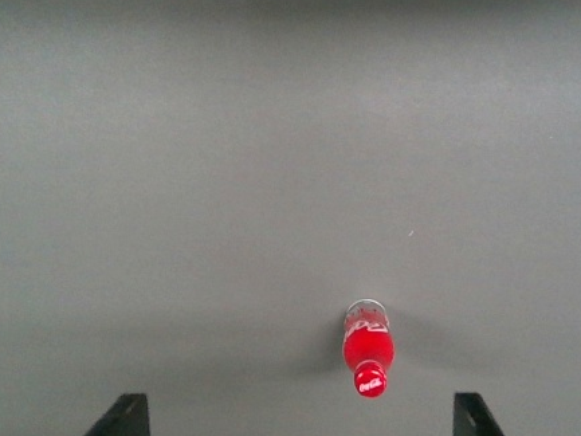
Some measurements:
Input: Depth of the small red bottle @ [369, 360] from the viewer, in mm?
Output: approx. 528 millimetres
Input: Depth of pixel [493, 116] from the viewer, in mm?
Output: approx. 589 millimetres
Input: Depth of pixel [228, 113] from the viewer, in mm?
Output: approx. 619 millimetres
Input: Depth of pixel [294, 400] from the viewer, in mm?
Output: approx. 656 millimetres
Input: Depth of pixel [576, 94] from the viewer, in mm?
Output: approx. 577 millimetres
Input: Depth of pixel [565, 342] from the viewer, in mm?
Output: approx. 617 millimetres
